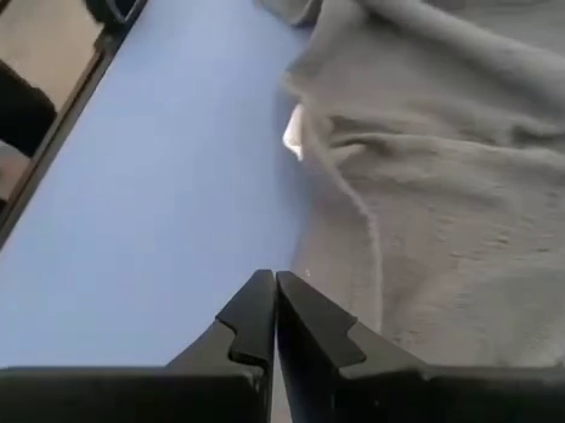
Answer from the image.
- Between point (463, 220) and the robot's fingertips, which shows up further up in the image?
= Point (463, 220)
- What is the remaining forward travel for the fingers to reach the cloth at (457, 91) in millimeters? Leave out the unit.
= 166
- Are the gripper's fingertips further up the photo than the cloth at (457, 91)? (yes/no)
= No
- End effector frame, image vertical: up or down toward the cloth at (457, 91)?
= up
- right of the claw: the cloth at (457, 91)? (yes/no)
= Yes
